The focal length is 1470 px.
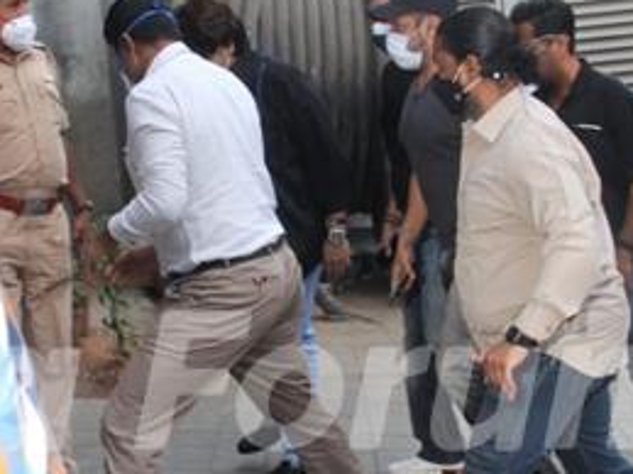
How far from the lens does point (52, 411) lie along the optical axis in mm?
5415

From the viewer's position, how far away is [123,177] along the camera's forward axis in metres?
9.08

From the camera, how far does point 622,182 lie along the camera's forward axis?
541cm

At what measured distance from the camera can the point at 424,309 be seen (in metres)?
5.83

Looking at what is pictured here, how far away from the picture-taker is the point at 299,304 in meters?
4.73

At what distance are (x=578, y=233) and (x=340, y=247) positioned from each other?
196cm

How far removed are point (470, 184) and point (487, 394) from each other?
60 centimetres

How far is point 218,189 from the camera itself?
4.46 metres

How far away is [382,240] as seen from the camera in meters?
6.55

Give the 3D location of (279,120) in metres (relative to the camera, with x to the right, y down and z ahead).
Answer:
(-0.14, -0.43, 5.46)

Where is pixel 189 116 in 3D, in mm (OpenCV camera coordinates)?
(-385, -366, 4434)

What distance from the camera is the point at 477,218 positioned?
4.15 m

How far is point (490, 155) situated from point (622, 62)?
22.8 ft

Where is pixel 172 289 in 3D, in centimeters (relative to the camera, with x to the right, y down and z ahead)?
(-45, 16, 454)

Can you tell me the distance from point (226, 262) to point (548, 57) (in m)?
1.59

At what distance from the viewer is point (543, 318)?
12.8 feet

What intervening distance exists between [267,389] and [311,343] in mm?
1211

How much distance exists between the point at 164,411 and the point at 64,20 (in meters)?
4.58
